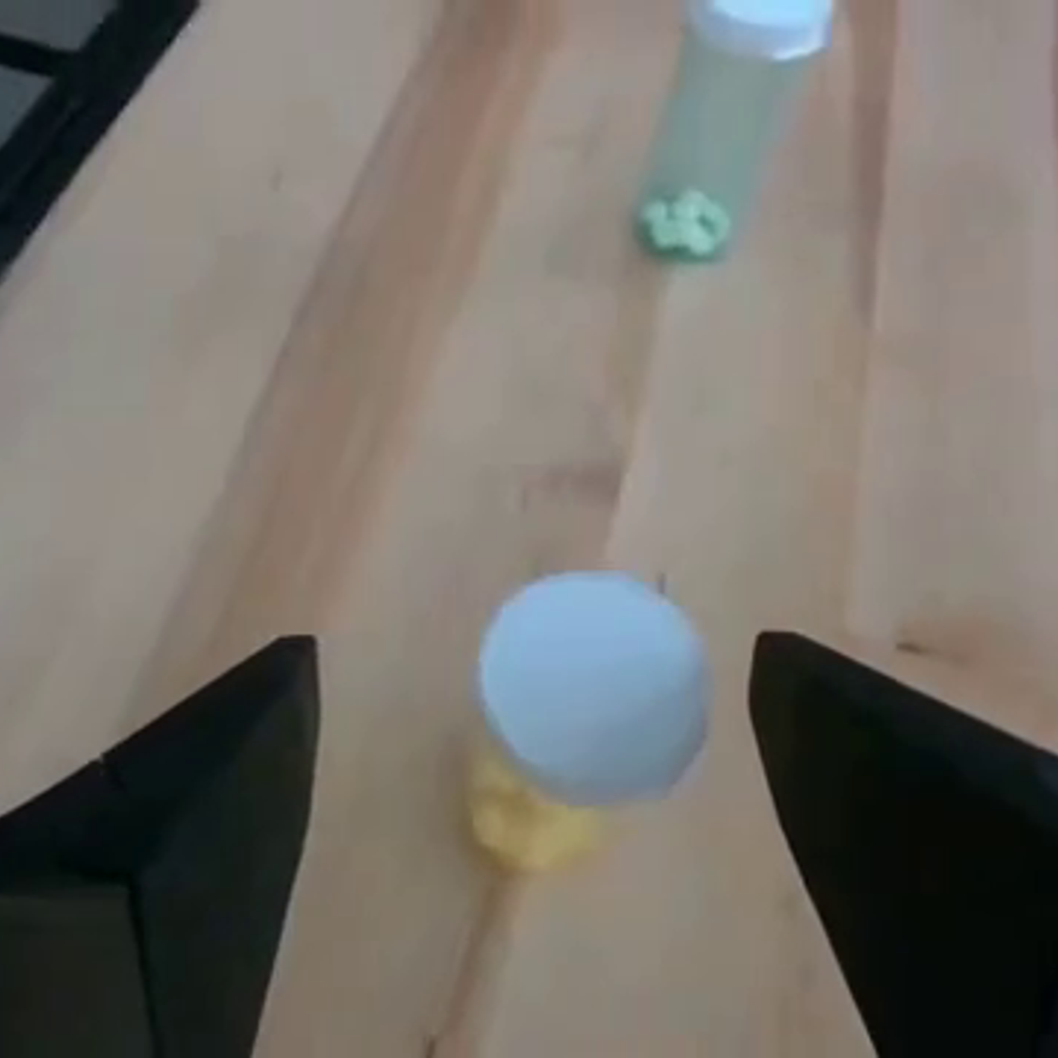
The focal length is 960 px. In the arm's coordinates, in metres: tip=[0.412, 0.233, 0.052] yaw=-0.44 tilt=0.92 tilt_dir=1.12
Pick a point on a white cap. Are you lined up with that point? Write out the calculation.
White cap: pixel (595, 686)
Where the gripper would land if lowered straight down: (558, 679)
Error right in the image ≈ 0.003 m
Error up in the image ≈ -0.003 m
Image right, in the arm's axes = (cos(yaw), sin(yaw)) = (cos(-0.44), sin(-0.44)) = (0.905, -0.426)
Image up, in the arm's axes = (-sin(yaw), cos(yaw)) = (0.426, 0.905)
Move = error right · image right + error up · image up = 0.003 · (0.905, -0.426) + (-0.003) · (0.426, 0.905) = (0.001, -0.004) m
New position = tip + move = (0.412, 0.233) + (0.001, -0.004) = (0.413, 0.229) m
Distance to move = √(0.001² + (-0.004)²) = 0.004 m
Lined up (within 0.02 m)? 0.004 < 0.02, so yes
